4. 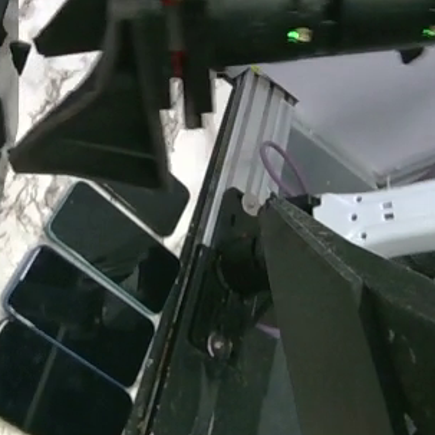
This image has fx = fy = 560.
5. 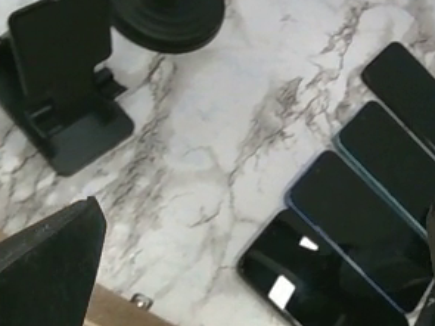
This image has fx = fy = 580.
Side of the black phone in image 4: left.
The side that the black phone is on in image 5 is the right.
